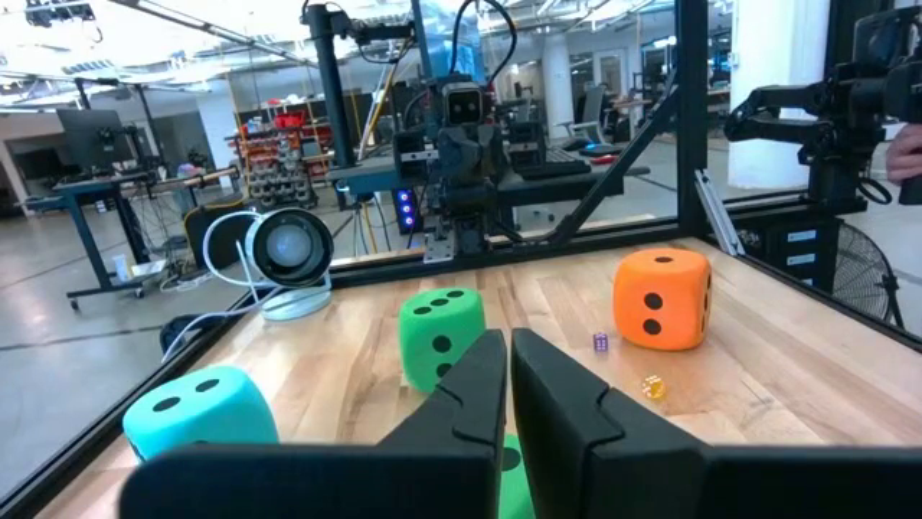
**Suppose someone mistakenly exchanged the positions of the orange-red die near <664, 274> and the green die near <442, 322>. Would the orange-red die near <664, 274> end up on the left or right of the green die near <442, 322> from this camera's view?
A) left B) right**
A)

**Camera's view: is leftward or rightward the way to push the orange-red die near <664, 274> so it ends up touching the green die near <442, 322>?
A) rightward B) leftward**
B)

**To back off from the teal die near <206, 408>, should the gripper head right or left in the camera's view?
A) right B) left**
A)

**Relative to the teal die near <206, 408>, is a rightward gripper move in the camera view a move toward or away from it?
A) away from B) toward**
A)

